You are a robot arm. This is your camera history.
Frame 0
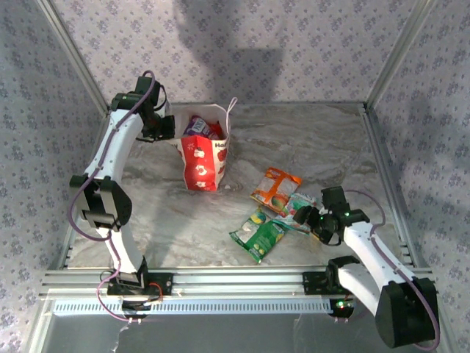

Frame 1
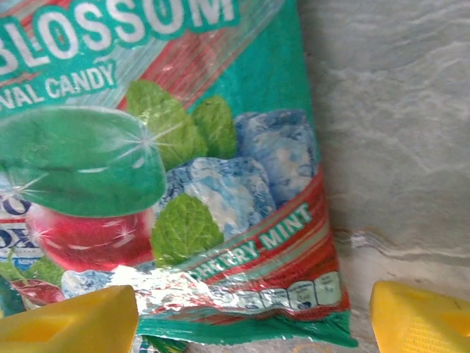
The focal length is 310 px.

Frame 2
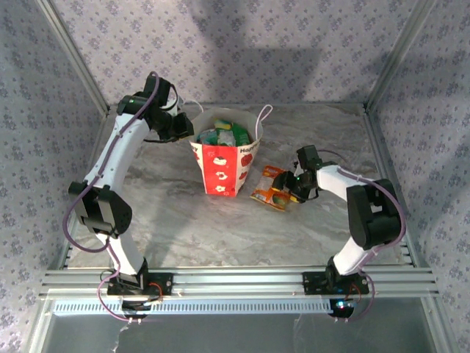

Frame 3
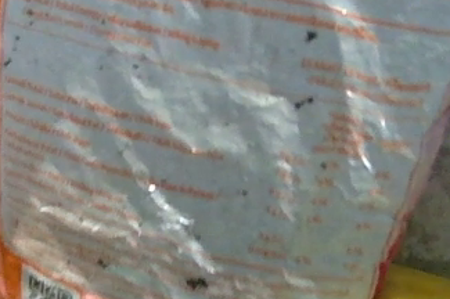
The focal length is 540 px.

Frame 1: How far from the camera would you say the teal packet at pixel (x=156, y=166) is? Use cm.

7.6 cm.

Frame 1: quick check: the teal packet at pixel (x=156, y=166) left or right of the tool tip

Pretty sure it's left.

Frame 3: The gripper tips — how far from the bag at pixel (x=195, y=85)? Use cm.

It measures 4.5 cm.

